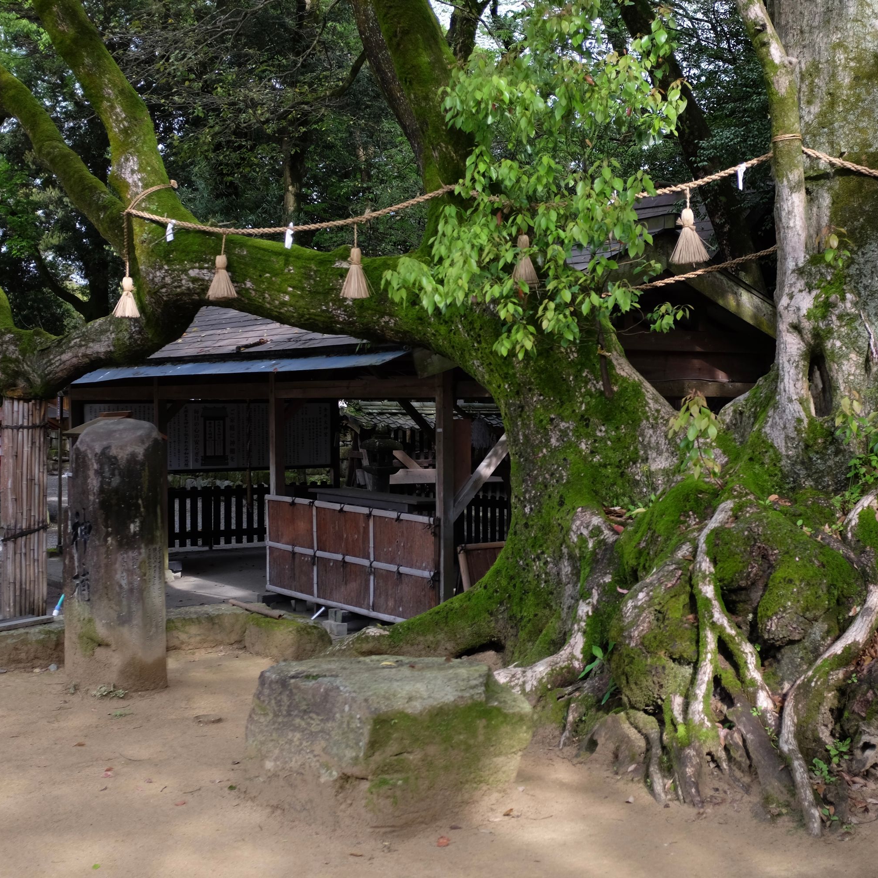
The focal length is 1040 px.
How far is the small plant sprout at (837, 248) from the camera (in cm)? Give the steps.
Opposite edges: (837, 226), (837, 269)
Real span ≈ 24.5 cm
Apparent span = 269 − 226 = 43 px
Distance from the camera = focal length × real span / apparent span = 1040 × 24.5 / 43 = 592.6 cm
